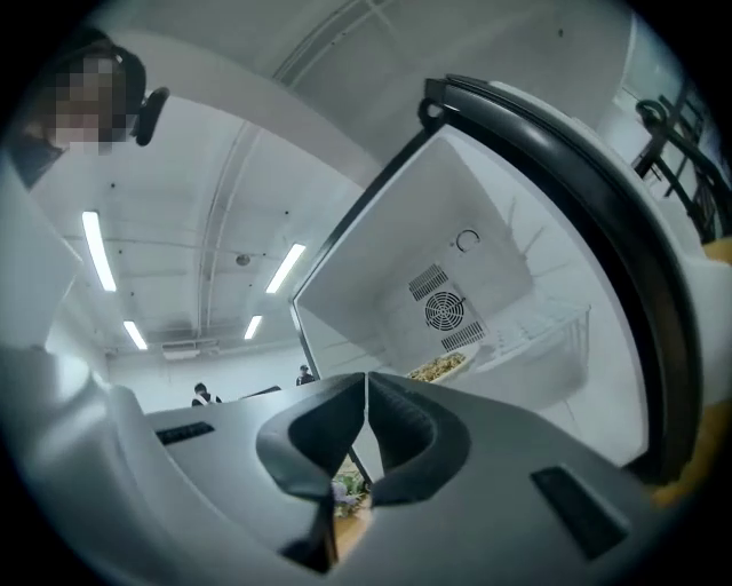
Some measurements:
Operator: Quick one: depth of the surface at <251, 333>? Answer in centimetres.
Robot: 439.5
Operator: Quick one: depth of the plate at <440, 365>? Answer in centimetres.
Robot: 21.3
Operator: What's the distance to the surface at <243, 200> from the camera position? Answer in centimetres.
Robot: 205.8
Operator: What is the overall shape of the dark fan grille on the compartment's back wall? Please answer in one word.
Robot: Round
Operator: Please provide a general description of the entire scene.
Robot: A gripper with two dark fingers is positioned before an open, white-lined compartment that holds a dish of food and has vents on its back wall. The surroundings are a bright indoor room with a white ceiling and several elongated lights. A person whose face is obscured is at the upper left, and other people are visible in the distance.
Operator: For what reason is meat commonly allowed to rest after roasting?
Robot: Resting allows the juices to redistribute, so that less liquid is lost when the meat is carved.
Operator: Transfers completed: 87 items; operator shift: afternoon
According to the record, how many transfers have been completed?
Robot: 87 items
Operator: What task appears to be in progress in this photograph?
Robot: The gripper appears to be placing food into, or retrieving it from, an open white compartment that resembles a small refrigerator.
